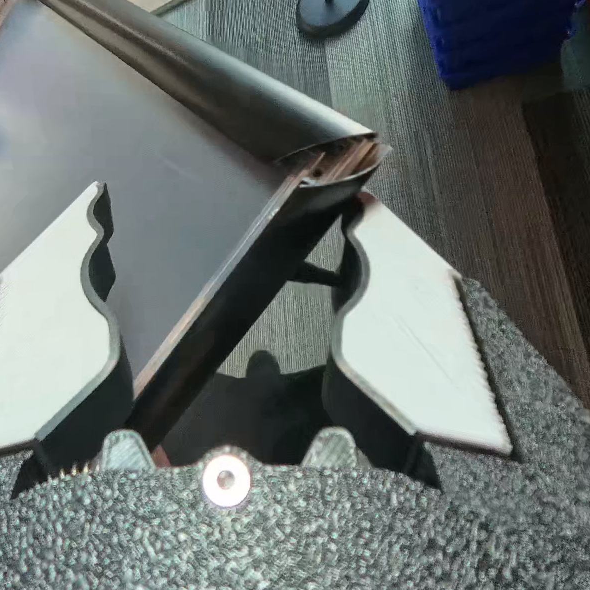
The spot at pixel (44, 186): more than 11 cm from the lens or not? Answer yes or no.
Yes.
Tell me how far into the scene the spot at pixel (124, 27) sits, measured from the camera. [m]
~0.157 m.
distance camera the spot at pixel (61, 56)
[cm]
~19.5 cm.
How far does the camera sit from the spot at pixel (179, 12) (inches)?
~58.6 in.
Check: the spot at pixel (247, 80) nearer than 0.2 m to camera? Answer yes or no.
Yes.
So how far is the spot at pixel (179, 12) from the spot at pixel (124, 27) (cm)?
~177.2 cm.
